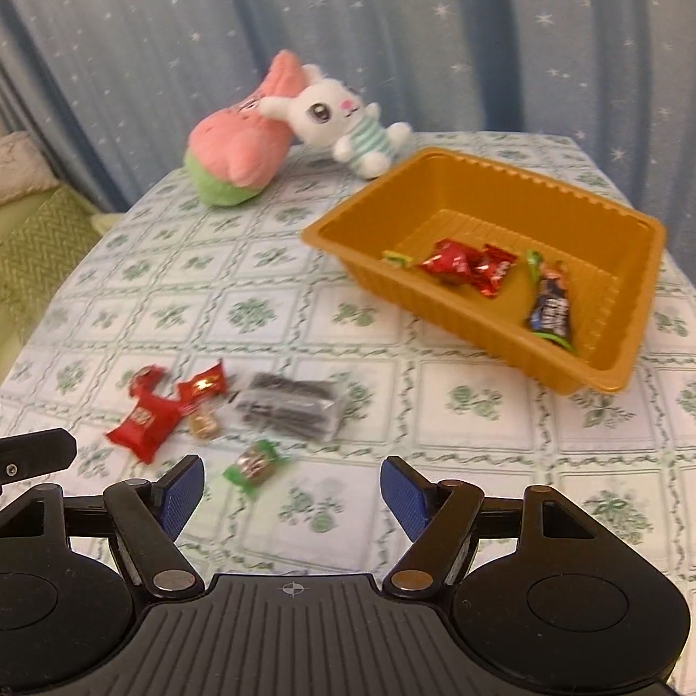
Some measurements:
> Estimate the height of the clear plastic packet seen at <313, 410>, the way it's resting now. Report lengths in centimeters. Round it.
about 2 cm
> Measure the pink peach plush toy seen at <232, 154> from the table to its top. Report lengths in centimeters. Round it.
about 17 cm
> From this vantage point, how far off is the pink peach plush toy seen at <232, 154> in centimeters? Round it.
about 45 cm
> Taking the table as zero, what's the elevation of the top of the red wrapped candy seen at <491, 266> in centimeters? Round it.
about 2 cm
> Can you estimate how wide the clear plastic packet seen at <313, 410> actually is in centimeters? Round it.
about 4 cm
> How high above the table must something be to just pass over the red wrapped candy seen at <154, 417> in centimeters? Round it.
about 3 cm
